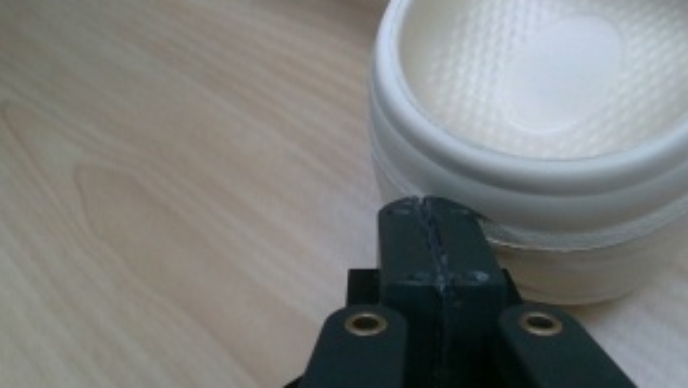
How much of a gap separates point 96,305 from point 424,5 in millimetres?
134

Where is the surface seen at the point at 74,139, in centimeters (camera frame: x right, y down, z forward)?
(-10.3, -2.1, 20.8)

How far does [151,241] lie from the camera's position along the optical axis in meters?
0.175

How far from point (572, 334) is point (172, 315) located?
4.95 inches

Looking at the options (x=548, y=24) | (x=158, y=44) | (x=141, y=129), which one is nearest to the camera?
(x=548, y=24)

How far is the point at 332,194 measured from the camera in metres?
0.169

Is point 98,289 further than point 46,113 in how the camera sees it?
No

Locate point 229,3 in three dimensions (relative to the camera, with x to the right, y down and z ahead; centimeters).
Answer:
(-4.9, -8.2, 23.0)

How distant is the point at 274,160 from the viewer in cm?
18.1

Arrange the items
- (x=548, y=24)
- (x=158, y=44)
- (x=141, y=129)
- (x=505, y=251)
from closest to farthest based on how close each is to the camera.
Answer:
(x=505, y=251) → (x=548, y=24) → (x=141, y=129) → (x=158, y=44)

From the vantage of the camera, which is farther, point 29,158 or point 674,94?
point 29,158

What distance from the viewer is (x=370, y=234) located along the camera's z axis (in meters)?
0.159

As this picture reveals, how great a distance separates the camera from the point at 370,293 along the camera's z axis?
0.085 meters

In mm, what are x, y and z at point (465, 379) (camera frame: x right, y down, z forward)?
(18, 28, 75)

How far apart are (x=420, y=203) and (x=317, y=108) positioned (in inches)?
3.84

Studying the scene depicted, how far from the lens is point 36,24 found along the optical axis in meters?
0.252

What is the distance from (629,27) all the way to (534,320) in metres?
0.092

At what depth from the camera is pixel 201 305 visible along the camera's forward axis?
159 millimetres

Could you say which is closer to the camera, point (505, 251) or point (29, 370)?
point (505, 251)

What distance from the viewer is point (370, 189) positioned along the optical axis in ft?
0.547

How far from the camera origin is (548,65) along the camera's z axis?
12.7 centimetres
